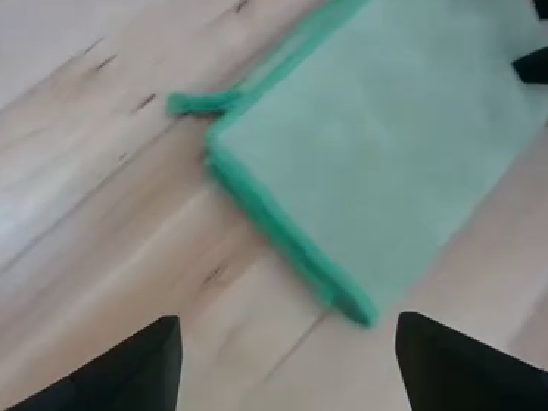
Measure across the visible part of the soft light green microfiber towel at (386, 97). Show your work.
Physical size ≈ 14.1 cm
Endpoints: (313, 14), (478, 201)
Size in the image = sqrt((478 - 313)^2 + (201 - 14)^2) = 249 px
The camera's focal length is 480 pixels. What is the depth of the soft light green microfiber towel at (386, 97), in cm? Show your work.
Depth = focal length * physical size / size in the image = 480 * 14.1 / 249 = 27.2 cm
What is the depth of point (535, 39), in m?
0.291
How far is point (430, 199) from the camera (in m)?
0.267
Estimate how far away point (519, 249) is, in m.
0.283
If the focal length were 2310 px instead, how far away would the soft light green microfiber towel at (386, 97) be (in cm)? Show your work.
Depth = focal length * physical size / size in the image = 2310 * 14.1 / 249 = 130.8 cm
